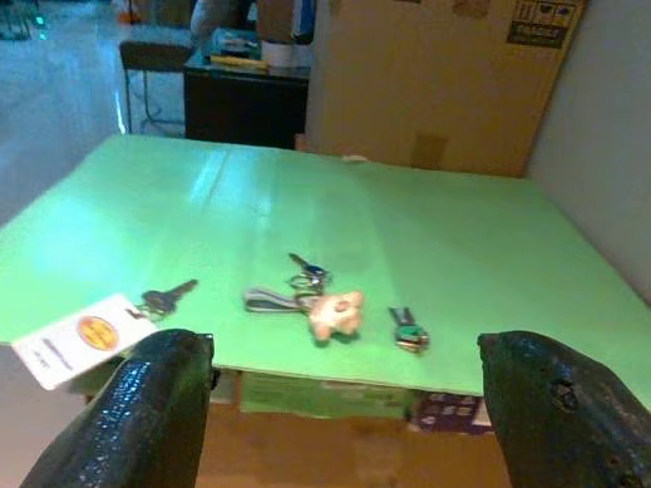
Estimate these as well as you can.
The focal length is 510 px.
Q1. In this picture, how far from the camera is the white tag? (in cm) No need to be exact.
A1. The white tag is at a depth of 35 cm.

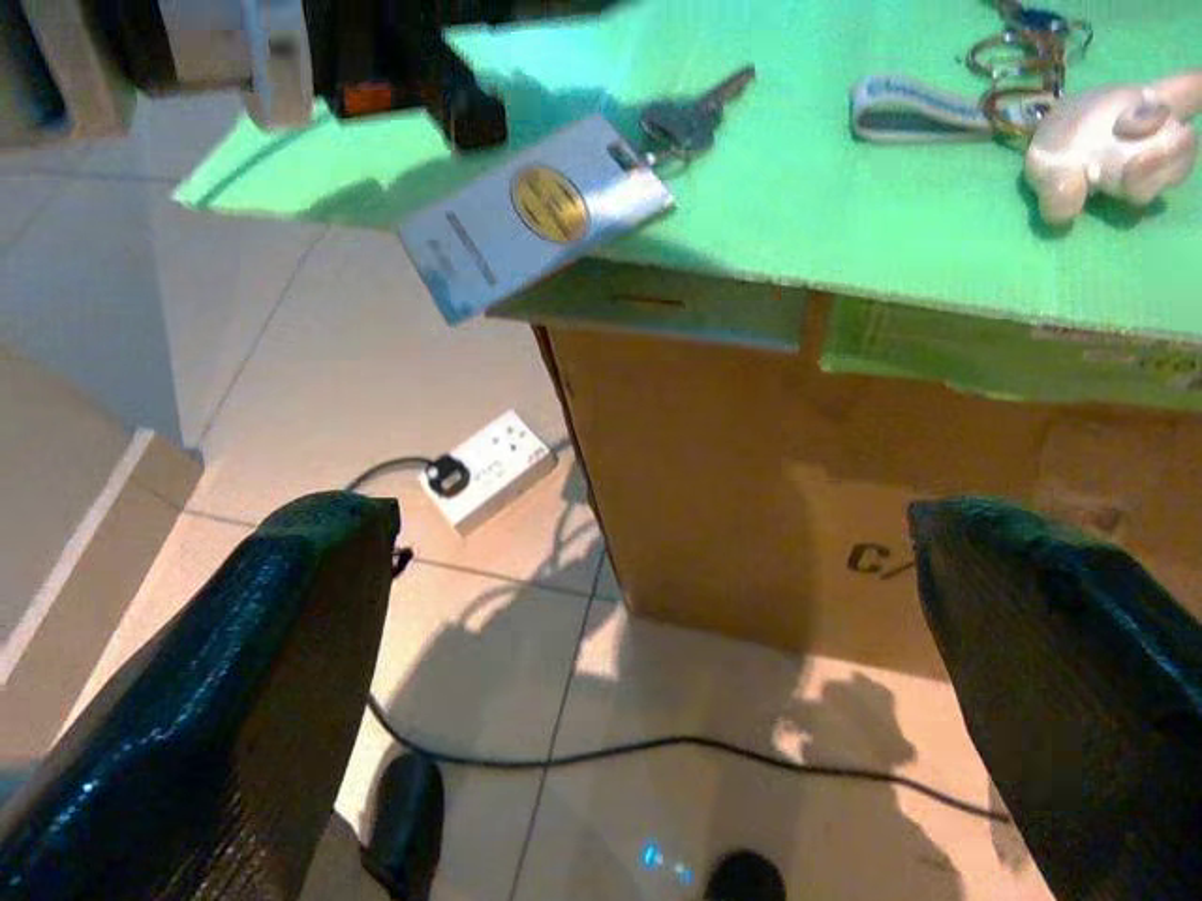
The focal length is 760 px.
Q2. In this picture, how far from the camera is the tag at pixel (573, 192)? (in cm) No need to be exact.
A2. The tag at pixel (573, 192) is at a depth of 25 cm.

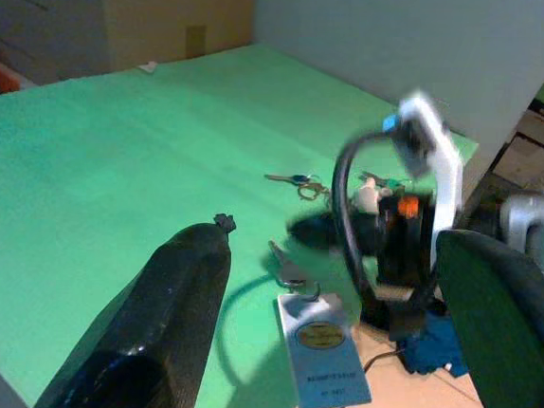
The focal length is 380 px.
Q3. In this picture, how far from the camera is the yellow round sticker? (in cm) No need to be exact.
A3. The yellow round sticker is at a depth of 27 cm.

